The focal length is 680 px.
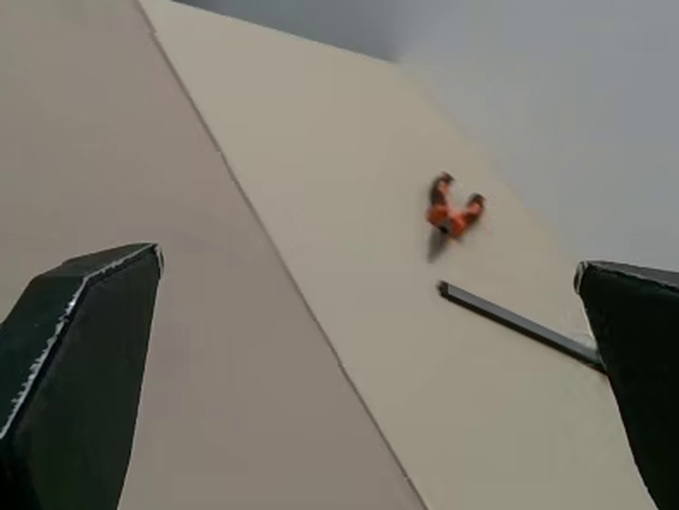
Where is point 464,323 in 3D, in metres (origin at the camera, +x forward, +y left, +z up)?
(0.545, -0.099, -0.053)

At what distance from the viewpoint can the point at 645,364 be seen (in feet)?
0.28

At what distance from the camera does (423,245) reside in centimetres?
61.0

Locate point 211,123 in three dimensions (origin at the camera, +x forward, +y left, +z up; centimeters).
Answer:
(59.3, 11.2, 11.6)

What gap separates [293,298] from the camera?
45.5 centimetres

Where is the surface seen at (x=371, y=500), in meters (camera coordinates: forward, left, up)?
(0.352, -0.016, -0.124)

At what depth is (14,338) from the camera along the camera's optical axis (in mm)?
67

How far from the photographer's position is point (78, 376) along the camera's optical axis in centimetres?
7.0

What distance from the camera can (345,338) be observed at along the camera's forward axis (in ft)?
1.46

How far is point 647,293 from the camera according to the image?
85mm

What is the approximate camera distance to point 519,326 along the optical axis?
582 millimetres

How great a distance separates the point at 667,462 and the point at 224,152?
51.1 centimetres

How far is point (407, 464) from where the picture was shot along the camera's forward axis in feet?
1.25

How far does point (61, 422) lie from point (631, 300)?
6.9 cm

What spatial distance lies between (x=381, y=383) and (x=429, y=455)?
5.3 centimetres
